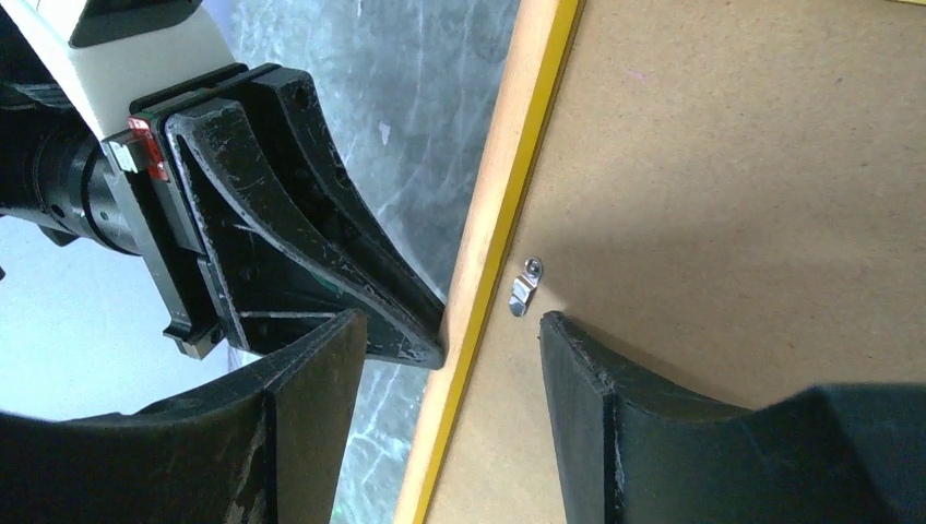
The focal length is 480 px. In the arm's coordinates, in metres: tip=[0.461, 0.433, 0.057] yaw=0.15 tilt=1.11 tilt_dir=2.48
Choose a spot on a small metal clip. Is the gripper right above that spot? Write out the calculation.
Small metal clip: at (529, 278)
Spot straight below the gripper: (519, 305)
Gap right in the picture ≈ 0.003 m
Gap up in the picture ≈ 0.011 m
Picture right, in the arm's axes = (cos(yaw), sin(yaw)) = (cos(0.15), sin(0.15)) = (0.989, 0.149)
Picture up, in the arm's axes = (-sin(yaw), cos(yaw)) = (-0.149, 0.989)
Move = gap right * picture right + gap up * picture up = 0.003 * (0.989, 0.149) + 0.011 * (-0.149, 0.989) = (0.001, 0.011) m
New position = tip + move = (0.461, 0.433) + (0.001, 0.011) = (0.462, 0.444) m
Distance to move = sqrt(0.001^2 + 0.011^2) = 0.011 m
Lined up (within 0.02 m)? 0.011 < 0.02, so yes
